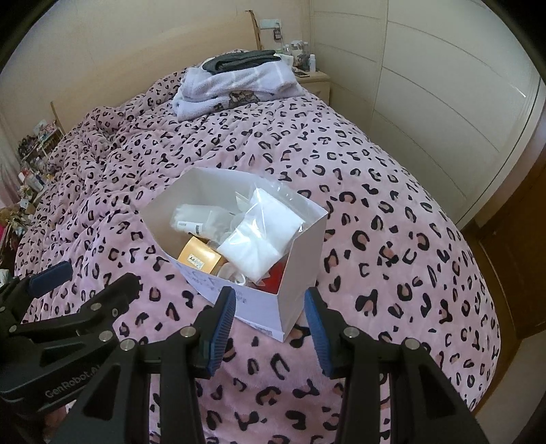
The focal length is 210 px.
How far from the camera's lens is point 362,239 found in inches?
13.90

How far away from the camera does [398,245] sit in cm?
34.3

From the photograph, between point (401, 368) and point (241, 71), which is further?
point (241, 71)

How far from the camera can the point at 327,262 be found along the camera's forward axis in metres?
0.345

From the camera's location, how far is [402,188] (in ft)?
1.366

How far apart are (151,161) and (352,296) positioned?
2.192ft

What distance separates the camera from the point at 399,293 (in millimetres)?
302

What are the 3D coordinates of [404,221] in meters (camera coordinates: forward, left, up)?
(0.366, -0.279, 0.030)

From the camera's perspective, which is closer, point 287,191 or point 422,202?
point 287,191

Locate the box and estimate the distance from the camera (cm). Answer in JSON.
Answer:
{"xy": [273, 307], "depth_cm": 17.1}

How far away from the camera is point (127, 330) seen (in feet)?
1.004

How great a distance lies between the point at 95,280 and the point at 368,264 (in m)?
0.580

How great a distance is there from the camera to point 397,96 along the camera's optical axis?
2.513 ft

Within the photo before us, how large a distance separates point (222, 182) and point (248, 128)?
41.7 centimetres

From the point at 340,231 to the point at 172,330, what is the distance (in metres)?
0.346

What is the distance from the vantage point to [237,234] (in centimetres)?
22.6

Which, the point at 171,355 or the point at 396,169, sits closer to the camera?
the point at 171,355

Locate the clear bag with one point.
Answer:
[263,232]

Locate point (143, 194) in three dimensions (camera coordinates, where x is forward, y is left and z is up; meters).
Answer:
(0.464, 0.323, 0.107)
